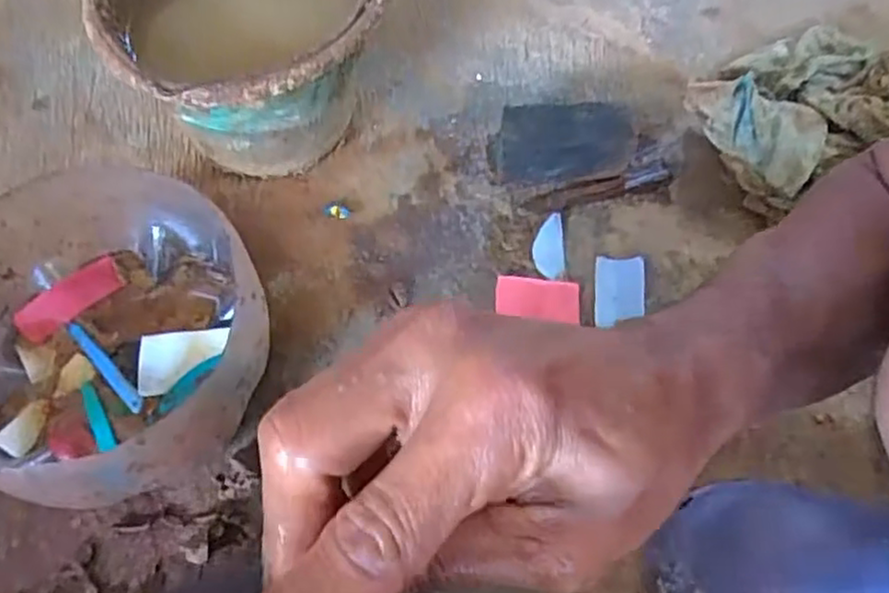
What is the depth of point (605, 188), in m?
0.649
